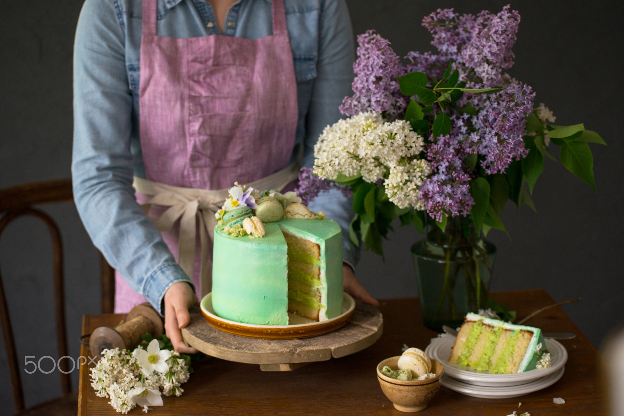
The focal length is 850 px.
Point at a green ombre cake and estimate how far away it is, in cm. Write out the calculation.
Position in the image: (278, 272)
Endpoints: (212, 285), (342, 261)
Span in pixels = sqrt((342 - 212)^2 + (285 - 261)^2) = 132 px
Physical span ≈ 19.0 cm
Depth = focal length * physical span / span in pixels = 850 * 19.0 / 132 = 122.3 cm
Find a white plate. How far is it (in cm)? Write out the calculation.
Position in the image: (493, 380)
Endpoints: (427, 355), (560, 368)
Span in pixels = sqrt((560 - 427)^2 + (368 - 355)^2) = 134 px
Physical span ≈ 18.4 cm
Depth = focal length * physical span / span in pixels = 850 * 18.4 / 134 = 116.7 cm
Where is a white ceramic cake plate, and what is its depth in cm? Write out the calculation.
Position in the image: (279, 330)
Endpoints: (208, 323), (349, 319)
Span in pixels = sqrt((349 - 208)^2 + (323 - 319)^2) = 141 px
Physical span ≈ 19.7 cm
Depth = focal length * physical span / span in pixels = 850 * 19.7 / 141 = 118.8 cm
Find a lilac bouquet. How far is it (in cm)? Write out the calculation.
Position in the image: (444, 130)
Endpoints: (314, 172), (581, 124)
Span in pixels = sqrt((581 - 314)^2 + (172 - 124)^2) = 271 px
Physical span ≈ 38.7 cm
Depth = focal length * physical span / span in pixels = 850 * 38.7 / 271 = 121.4 cm
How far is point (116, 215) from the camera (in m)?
1.378
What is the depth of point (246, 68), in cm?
152.6
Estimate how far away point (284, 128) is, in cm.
157.4
